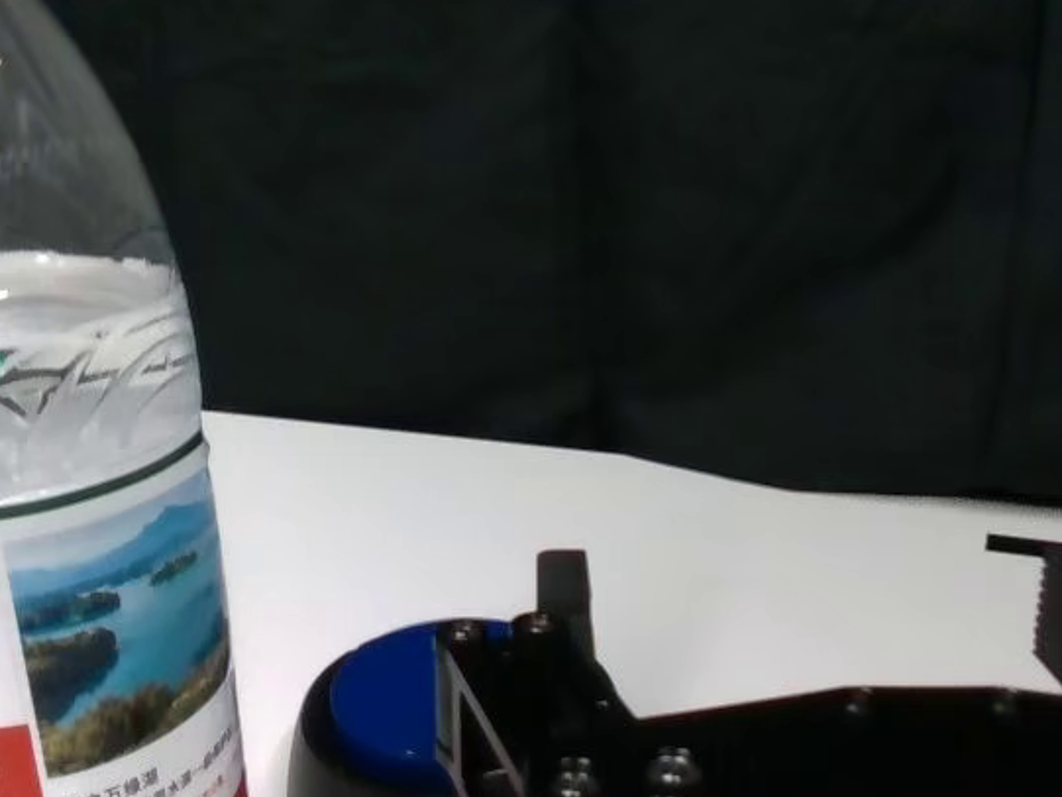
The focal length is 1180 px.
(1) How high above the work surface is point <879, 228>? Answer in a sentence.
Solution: It's 113 millimeters up.
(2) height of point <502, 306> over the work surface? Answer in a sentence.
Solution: It's 65 millimeters up.
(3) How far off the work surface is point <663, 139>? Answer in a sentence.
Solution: Its height is 144 millimeters.
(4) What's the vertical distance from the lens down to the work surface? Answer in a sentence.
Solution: The camera is at 202 millimeters.
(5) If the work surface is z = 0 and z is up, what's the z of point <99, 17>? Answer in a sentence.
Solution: Its height is 193 millimeters.
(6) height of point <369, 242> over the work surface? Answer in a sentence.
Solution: Its height is 95 millimeters.
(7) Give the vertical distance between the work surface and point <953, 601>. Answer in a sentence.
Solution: Its height is 0 millimeters.
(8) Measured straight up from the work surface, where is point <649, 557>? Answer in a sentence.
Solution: It's 0 millimeters up.
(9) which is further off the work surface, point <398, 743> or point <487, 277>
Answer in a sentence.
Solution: It's point <487, 277>.
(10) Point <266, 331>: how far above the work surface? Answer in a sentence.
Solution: Its height is 49 millimeters.
